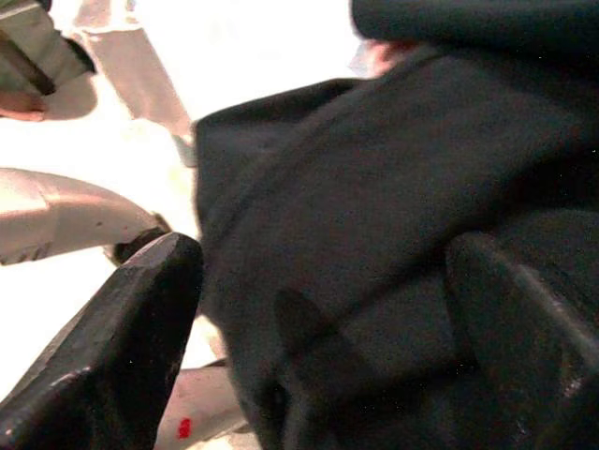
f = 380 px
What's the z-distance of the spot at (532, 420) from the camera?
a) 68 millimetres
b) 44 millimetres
a
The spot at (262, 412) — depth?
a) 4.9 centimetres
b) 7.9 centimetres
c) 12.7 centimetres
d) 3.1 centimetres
c
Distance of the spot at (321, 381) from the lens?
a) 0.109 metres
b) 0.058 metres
a
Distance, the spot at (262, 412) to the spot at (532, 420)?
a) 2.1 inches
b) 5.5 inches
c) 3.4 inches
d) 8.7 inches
c
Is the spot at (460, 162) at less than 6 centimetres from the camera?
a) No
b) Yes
a
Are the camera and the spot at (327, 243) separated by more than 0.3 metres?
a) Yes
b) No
b
